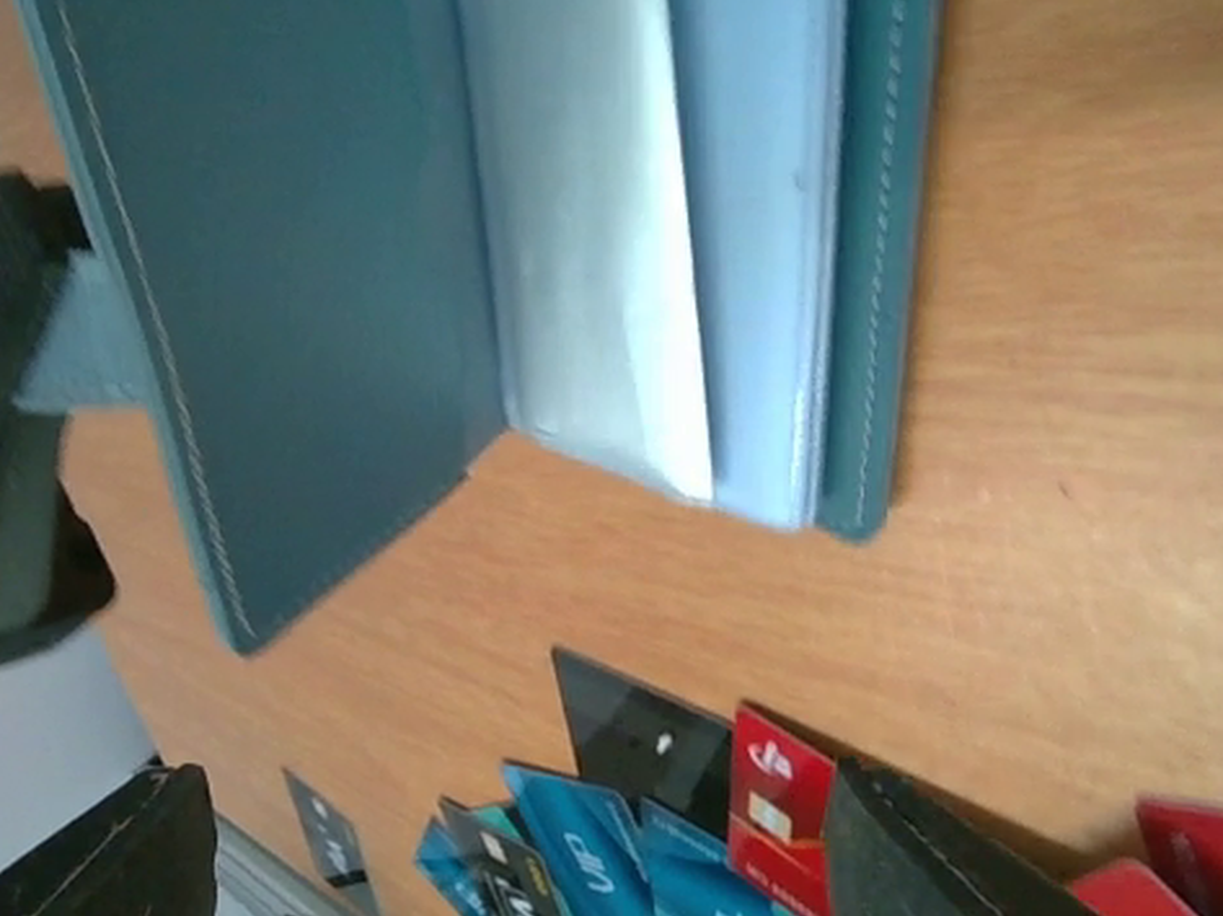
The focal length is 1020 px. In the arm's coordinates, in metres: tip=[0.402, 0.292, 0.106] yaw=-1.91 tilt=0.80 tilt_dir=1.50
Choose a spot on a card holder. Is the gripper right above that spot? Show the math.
Card holder: at (252, 45)
Going straight down, the gripper lands at: (969, 417)
Offset right in the image ≈ -0.070 m
Offset up in the image ≈ 0.052 m
Image right, in the arm's axes = (cos(yaw), sin(yaw)) = (cos(-1.91), sin(-1.91)) = (-0.333, -0.943)
Image up, in the arm's axes = (-sin(yaw), cos(yaw)) = (0.943, -0.333)
Move = offset right × image right + offset up × image up = -0.070 × (-0.333, -0.943) + 0.052 × (0.943, -0.333) = (0.072, 0.049) m
Goal = tip + move = (0.402, 0.292) + (0.072, 0.049) = (0.474, 0.341) m
Length of the move = √(0.072² + 0.049²) = 0.087 m
Lined up (within 0.02 m)? 0.087 ≥ 0.02, so no
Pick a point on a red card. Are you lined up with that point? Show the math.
Red card: at (1219, 855)
Going straight down, the gripper lands at: (969, 417)
Offset right in the image ≈ 0.053 m
Offset up in the image ≈ -0.055 m
Image right, in the arm's axes = (cos(yaw), sin(yaw)) = (cos(-1.91), sin(-1.91)) = (-0.333, -0.943)
Image up, in the arm's axes = (-sin(yaw), cos(yaw)) = (0.943, -0.333)
Move = offset right × image right + offset up × image up = 0.053 × (-0.333, -0.943) + (-0.055) × (0.943, -0.333) = (-0.070, -0.032) m
Goal = tip + move = (0.402, 0.292) + (-0.070, -0.032) = (0.332, 0.260) m
Length of the move = √((-0.070)² + (-0.032)²) = 0.077 m
Lined up (within 0.02 m)? 0.077 ≥ 0.02, so no
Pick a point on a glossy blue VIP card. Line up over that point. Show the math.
Glossy blue VIP card: at (580, 826)
Going straight down, the gripper lands at: (969, 417)
Offset right in the image ≈ -0.069 m
Offset up in the image ≈ -0.175 m
Image right, in the arm's axes = (cos(yaw), sin(yaw)) = (cos(-1.91), sin(-1.91)) = (-0.333, -0.943)
Image up, in the arm's axes = (-sin(yaw), cos(yaw)) = (0.943, -0.333)
Move = offset right × image right + offset up × image up = -0.069 × (-0.333, -0.943) + (-0.175) × (0.943, -0.333) = (-0.142, 0.123) m
Goal = tip + move = (0.402, 0.292) + (-0.142, 0.123) = (0.260, 0.415) m
Length of the move = √((-0.142)² + 0.123²) = 0.188 m
Lined up before moving (within 0.02 m)? 0.188 ≥ 0.02, so no
